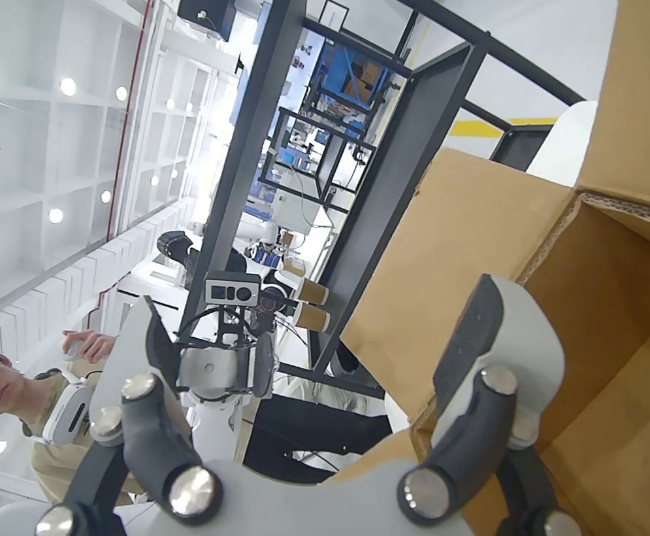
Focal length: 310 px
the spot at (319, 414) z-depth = 40.8 in
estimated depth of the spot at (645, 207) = 6.1 in
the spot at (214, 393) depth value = 13.5 in
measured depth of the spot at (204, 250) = 24.4 in
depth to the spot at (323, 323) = 32.0 in
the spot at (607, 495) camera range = 9.6 in
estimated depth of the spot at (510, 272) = 8.9 in
